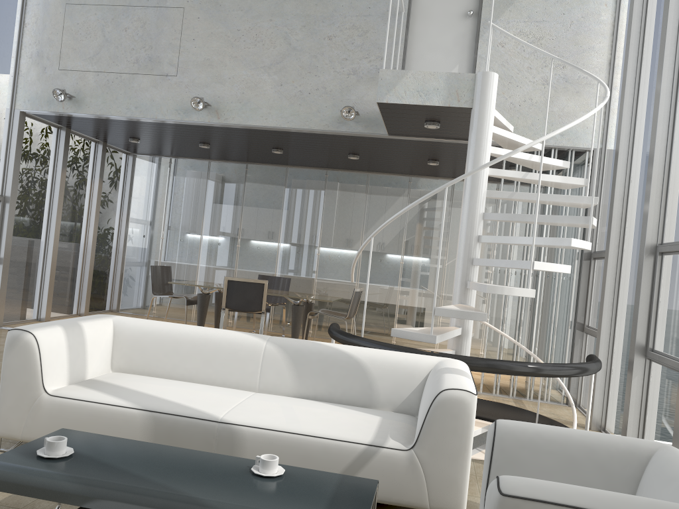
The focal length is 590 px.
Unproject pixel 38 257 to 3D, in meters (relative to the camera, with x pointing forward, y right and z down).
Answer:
(8.01, -4.10, 0.04)

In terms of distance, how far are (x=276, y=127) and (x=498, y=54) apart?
2552mm

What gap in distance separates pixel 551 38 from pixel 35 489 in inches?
242

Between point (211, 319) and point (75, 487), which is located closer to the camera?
point (75, 487)

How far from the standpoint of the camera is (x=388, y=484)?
2.90 m

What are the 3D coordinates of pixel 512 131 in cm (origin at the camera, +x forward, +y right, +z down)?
(596, 175, -125)

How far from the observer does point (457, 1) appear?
21.2ft

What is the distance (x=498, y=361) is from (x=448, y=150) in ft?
11.7

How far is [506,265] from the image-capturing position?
4.50 meters

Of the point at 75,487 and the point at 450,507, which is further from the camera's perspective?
the point at 450,507

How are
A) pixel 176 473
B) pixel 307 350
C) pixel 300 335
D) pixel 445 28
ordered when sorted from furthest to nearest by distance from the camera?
pixel 300 335 → pixel 445 28 → pixel 307 350 → pixel 176 473

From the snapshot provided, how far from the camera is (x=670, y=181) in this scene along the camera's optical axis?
14.0 feet

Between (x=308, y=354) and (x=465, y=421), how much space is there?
1.20 meters

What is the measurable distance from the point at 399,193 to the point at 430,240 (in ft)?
2.88

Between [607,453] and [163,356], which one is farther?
[163,356]

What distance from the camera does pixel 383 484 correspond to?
2.90 meters

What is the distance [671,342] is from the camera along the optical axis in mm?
3954

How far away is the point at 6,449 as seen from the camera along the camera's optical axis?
10.8 ft

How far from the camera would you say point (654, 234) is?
4.30 meters

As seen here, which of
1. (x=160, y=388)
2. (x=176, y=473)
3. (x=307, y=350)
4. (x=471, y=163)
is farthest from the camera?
(x=471, y=163)

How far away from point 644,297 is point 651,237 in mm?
445

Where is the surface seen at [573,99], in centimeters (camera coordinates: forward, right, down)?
(617, 245, -163)

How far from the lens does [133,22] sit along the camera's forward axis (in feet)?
23.0
